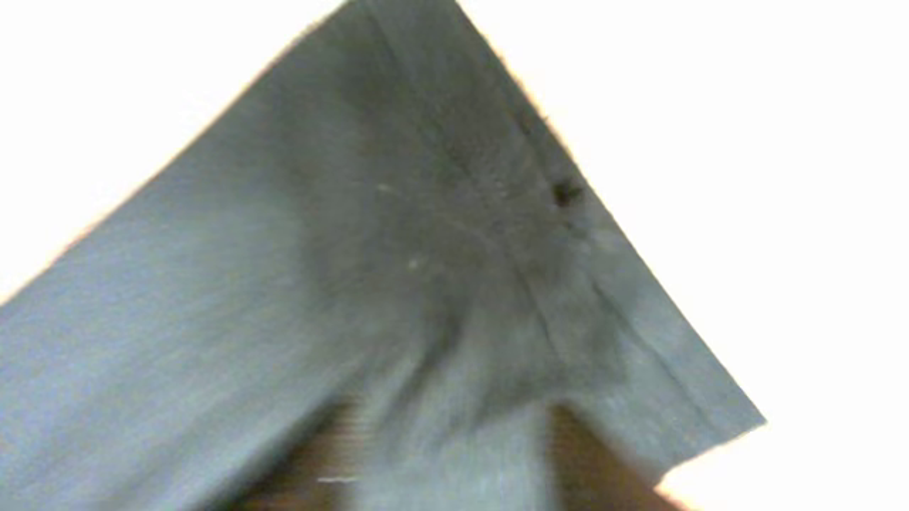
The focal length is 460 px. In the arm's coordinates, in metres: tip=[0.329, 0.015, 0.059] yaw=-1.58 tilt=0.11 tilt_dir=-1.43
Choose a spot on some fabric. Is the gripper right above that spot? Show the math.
Fabric: pixel (371, 253)
Spot straight below the gripper: (430, 282)
Offset right in the picture: about -0.019 m
Offset up in the picture: about 0.011 m
Picture right, in the arm's axes = (cos(yaw), sin(yaw)) = (cos(-1.58), sin(-1.58)) = (-0.009, -1.000)
Picture up, in the arm's axes = (-sin(yaw), cos(yaw)) = (1.000, -0.009)
Move = offset right * picture right + offset up * picture up = -0.019 * (-0.009, -1.000) + 0.011 * (1.000, -0.009) = (0.011, 0.019) m
Goal = tip + move = (0.329, 0.015) + (0.011, 0.019) = (0.340, 0.034) m
Distance to move = sqrt(0.011^2 + 0.019^2) = 0.022 m
Lined up (within 0.02 m)? 0.022 >= 0.02, so no
